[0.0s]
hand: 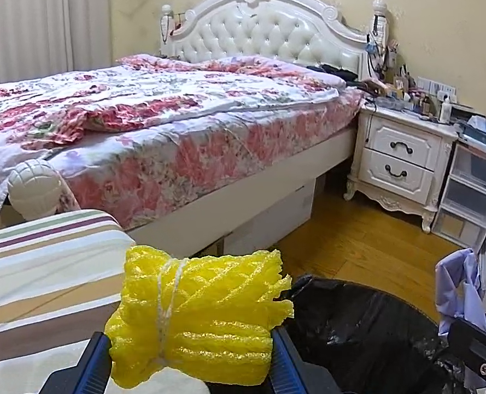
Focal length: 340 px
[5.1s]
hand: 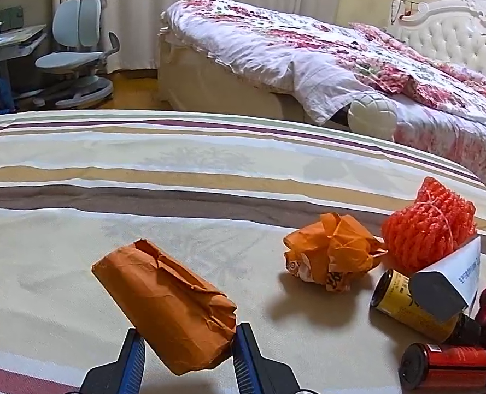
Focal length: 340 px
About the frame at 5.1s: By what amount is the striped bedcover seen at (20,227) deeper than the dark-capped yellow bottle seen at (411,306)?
~0.029 metres
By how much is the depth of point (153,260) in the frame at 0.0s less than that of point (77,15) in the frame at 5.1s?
1.752 metres
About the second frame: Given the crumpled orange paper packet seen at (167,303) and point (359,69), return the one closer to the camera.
The crumpled orange paper packet seen at (167,303)
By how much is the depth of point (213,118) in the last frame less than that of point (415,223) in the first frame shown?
1.347 metres
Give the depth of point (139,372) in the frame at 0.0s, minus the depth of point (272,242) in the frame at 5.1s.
-0.108 metres
